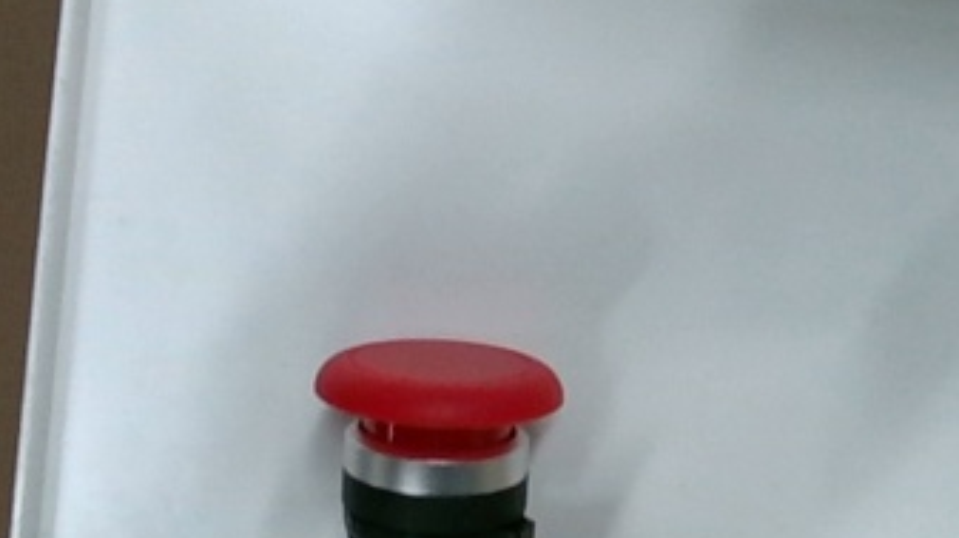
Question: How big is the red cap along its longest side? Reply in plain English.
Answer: around 3.6 centimeters

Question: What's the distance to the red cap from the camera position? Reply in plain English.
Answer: Maybe 16.3 centimeters.

